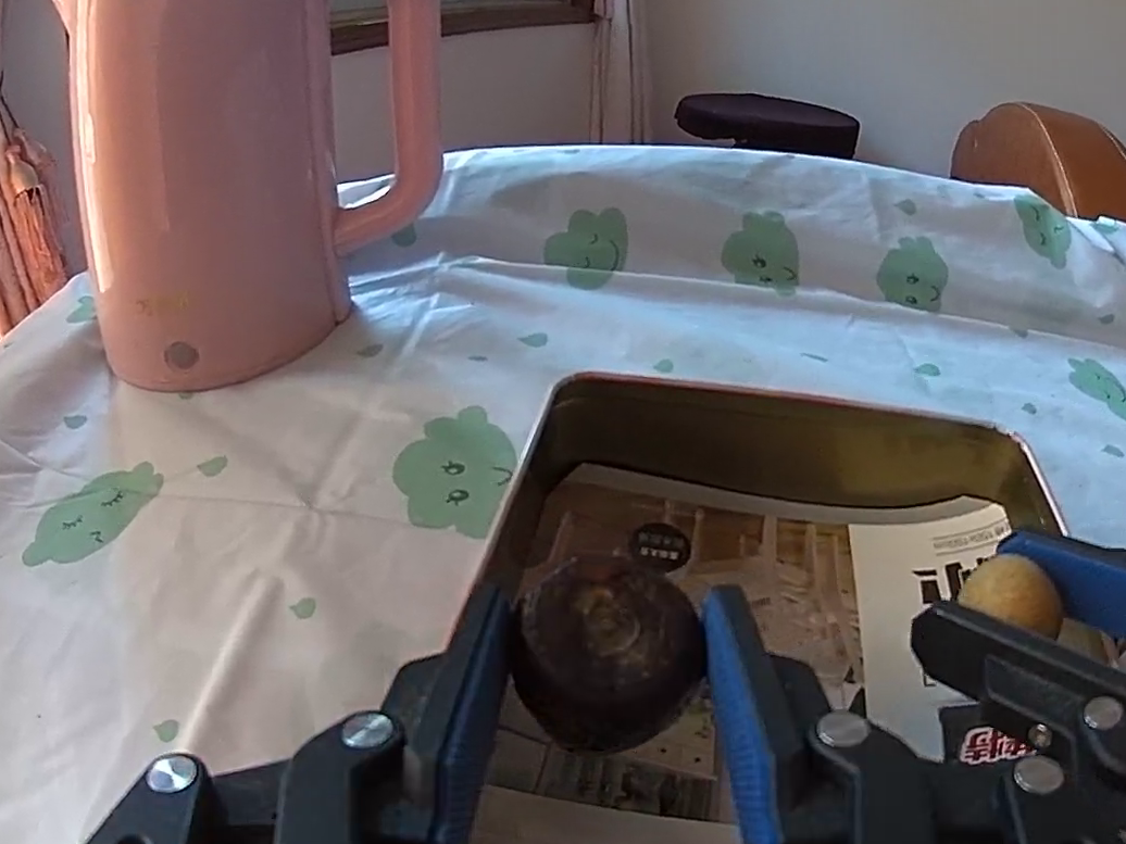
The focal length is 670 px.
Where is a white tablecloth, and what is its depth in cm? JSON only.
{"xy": [136, 618], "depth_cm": 16.4}
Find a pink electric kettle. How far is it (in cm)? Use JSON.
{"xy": [223, 151], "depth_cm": 22.7}
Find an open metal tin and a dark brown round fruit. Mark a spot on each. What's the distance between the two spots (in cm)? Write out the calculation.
Open metal tin: at (788, 444), depth ≈ 20.0 cm
Dark brown round fruit: at (603, 656), depth ≈ 10.9 cm
Gap in the image plane ≈ 6.7 cm
Depth gap = 20.0 − 10.9 = 9.1 cm
Total distance = √(gap in the image plane² + depth gap²) = √(6.7² + 9.1²) = 11.3 cm
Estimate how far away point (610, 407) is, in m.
0.202
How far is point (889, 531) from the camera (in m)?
0.205
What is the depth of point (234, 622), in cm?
16.8
